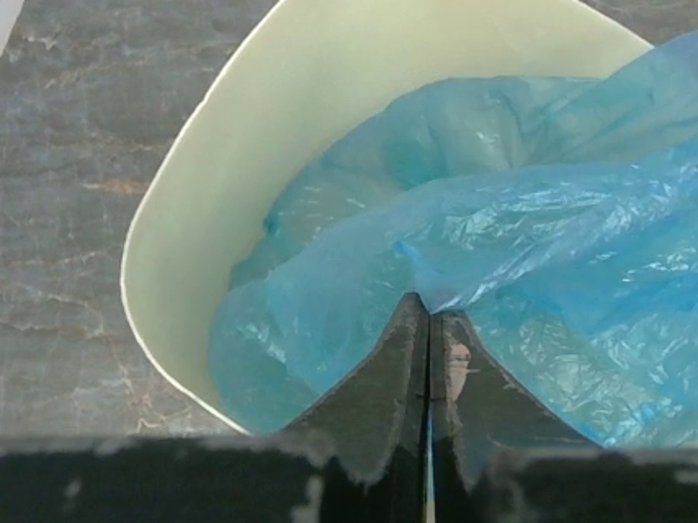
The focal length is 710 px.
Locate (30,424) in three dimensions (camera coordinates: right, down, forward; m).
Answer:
(-0.194, 0.100, 0.470)

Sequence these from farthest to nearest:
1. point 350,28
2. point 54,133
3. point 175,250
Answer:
1. point 54,133
2. point 350,28
3. point 175,250

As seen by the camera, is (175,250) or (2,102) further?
(2,102)

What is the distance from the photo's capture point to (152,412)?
1.565ft

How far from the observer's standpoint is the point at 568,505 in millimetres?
31

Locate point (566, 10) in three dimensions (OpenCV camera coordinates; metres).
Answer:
(0.089, -0.103, 0.276)

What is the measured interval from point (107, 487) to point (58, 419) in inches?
18.77

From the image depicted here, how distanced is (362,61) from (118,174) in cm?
25.1

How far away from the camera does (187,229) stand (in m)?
0.281

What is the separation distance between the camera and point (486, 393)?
0.092m

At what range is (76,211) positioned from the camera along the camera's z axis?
50.5 cm

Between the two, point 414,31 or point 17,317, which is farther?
point 17,317

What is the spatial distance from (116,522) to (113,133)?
523mm

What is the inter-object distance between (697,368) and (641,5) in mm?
499

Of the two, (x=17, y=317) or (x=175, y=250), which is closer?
(x=175, y=250)

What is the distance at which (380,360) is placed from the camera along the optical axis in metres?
0.107

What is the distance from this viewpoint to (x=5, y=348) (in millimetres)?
481

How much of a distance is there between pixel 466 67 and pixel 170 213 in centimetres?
15.8

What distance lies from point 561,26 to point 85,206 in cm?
35.3

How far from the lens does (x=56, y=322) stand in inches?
19.15

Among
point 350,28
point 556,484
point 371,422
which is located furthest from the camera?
point 350,28

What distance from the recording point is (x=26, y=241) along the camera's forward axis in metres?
0.499

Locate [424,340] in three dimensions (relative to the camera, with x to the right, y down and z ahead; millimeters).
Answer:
(13, 13, 116)
